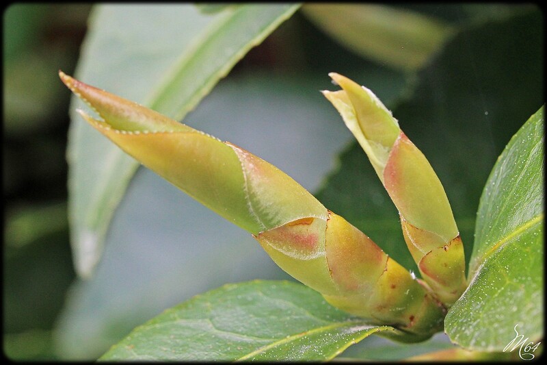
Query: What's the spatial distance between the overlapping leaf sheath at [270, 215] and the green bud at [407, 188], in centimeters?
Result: 1.1 cm
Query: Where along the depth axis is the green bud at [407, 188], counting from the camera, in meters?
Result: 0.071 m
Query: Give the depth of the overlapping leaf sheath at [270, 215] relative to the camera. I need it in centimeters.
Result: 6.8 cm
